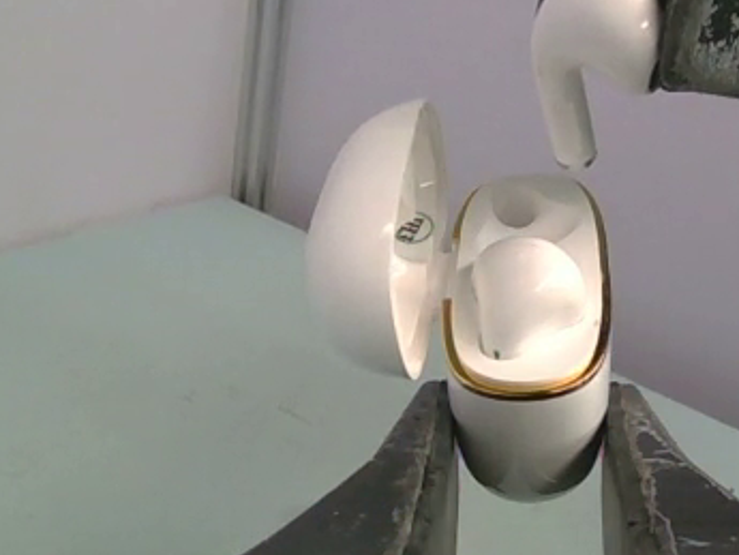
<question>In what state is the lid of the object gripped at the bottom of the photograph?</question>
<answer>The lid is open.</answer>
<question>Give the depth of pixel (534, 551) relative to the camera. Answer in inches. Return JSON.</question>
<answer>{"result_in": 22.1}</answer>
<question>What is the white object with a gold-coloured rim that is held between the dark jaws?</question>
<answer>It is a charging case for wireless earbuds.</answer>
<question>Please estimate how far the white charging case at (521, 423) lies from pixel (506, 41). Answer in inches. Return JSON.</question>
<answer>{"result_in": 29.0}</answer>
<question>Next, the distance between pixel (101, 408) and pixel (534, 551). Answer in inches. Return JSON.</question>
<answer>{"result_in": 11.7}</answer>
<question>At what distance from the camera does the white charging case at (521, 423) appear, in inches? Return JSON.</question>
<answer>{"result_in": 4.6}</answer>
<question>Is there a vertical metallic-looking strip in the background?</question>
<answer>Yes, there is.</answer>
